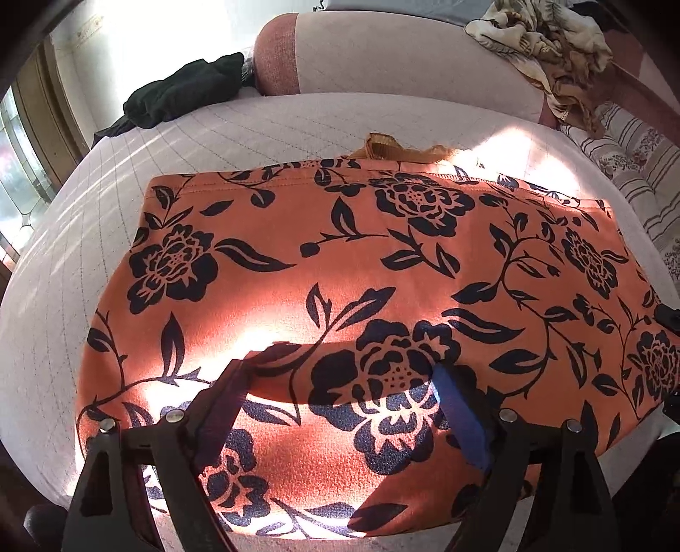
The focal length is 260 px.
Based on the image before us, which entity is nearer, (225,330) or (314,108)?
(225,330)

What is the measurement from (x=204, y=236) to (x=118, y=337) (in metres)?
0.09

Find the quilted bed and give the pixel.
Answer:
(63, 263)

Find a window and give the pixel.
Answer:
(16, 161)

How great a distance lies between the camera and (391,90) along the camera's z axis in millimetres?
426

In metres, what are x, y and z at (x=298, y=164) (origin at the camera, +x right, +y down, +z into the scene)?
(-0.034, -0.104, 0.195)

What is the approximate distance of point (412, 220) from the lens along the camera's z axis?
6.32 inches

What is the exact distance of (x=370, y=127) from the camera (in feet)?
0.96

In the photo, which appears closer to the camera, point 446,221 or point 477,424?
point 477,424

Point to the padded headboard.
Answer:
(404,55)

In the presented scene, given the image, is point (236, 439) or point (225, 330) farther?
point (225, 330)

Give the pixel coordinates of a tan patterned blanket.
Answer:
[548, 38]

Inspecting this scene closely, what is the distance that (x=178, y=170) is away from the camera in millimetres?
250

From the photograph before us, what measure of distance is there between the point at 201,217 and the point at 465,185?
0.695ft

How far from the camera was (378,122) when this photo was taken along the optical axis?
303 mm

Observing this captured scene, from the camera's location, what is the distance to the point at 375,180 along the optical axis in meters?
0.19

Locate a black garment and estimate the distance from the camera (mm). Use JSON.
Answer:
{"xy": [186, 93], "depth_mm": 325}

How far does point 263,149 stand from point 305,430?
289 mm

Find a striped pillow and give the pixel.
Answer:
(628, 156)

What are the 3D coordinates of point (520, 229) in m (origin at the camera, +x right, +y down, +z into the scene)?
(0.139, -0.048, 0.162)

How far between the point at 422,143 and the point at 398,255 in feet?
0.70

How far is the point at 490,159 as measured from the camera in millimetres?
262

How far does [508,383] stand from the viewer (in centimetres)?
9.7
